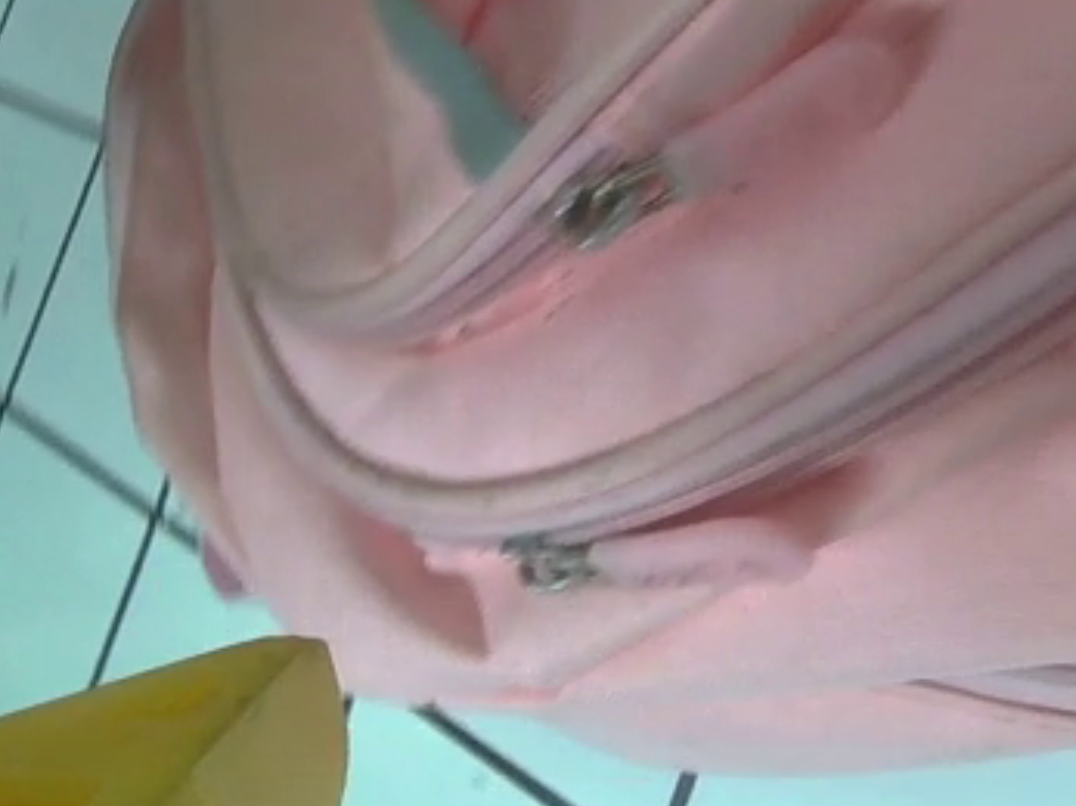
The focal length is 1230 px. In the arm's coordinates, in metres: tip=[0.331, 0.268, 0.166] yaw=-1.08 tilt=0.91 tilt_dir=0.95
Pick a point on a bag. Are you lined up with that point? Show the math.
Bag: at (872, 147)
Spot straight below the gripper: (1055, 674)
Error right in the picture: about -0.005 m
Error up in the picture: about 0.061 m
Picture right, in the arm's axes = (cos(yaw), sin(yaw)) = (cos(-1.08), sin(-1.08)) = (0.471, -0.882)
Picture up, in the arm's axes = (-sin(yaw), cos(yaw)) = (0.882, 0.471)
Move = error right * picture right + error up * picture up = -0.005 * (0.471, -0.882) + 0.061 * (0.882, 0.471) = (0.051, 0.033) m
Target = tip + move = (0.331, 0.268) + (0.051, 0.033) = (0.382, 0.301) m
Length of the move = sqrt(0.051^2 + 0.033^2) = 0.061 m
Lined up (within 0.02 m)? 0.061 >= 0.02, so no
